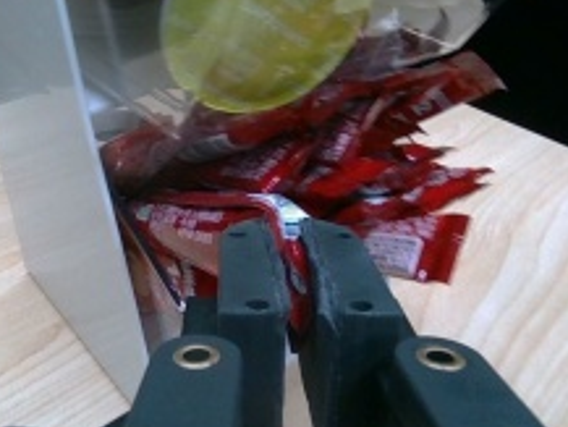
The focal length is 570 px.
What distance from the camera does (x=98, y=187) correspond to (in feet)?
0.54

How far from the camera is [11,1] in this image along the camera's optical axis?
16.4 cm

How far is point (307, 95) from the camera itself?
159mm

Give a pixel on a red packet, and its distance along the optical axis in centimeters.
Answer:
(197,229), 15.1 centimeters

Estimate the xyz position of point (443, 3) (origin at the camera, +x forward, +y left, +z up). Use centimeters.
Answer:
(16.6, -4.4, 5.8)

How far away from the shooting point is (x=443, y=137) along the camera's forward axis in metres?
0.44

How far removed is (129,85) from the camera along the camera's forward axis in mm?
146

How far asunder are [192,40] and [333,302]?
0.07 m

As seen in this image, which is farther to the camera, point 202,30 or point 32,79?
point 32,79

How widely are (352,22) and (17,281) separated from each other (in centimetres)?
21.3

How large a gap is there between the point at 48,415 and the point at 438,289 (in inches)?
7.80

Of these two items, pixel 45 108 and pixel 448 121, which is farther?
pixel 448 121

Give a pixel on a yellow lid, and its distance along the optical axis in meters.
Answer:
[268, 9], 0.127 meters

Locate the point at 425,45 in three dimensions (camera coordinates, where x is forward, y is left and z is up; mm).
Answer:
(184, -43, 52)

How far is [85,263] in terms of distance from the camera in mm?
200

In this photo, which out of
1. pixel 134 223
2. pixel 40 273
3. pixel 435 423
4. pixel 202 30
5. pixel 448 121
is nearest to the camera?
pixel 435 423

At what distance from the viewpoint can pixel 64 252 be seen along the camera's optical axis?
0.710 ft

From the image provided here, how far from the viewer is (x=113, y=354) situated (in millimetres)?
216

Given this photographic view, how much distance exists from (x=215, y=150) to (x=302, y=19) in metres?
0.05
